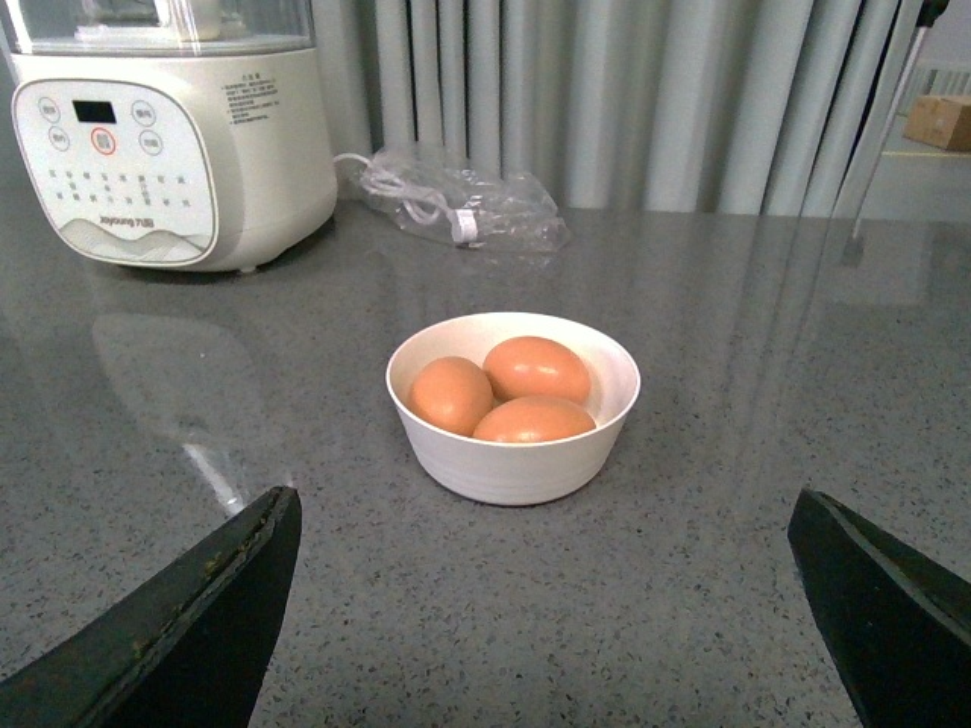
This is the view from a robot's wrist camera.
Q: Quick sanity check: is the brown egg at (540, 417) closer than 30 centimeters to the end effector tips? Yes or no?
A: yes
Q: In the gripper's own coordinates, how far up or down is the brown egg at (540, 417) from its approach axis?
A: 7.6 centimeters down
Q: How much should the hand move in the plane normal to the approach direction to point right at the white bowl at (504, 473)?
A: 0.1 centimeters left, then 9.2 centimeters down
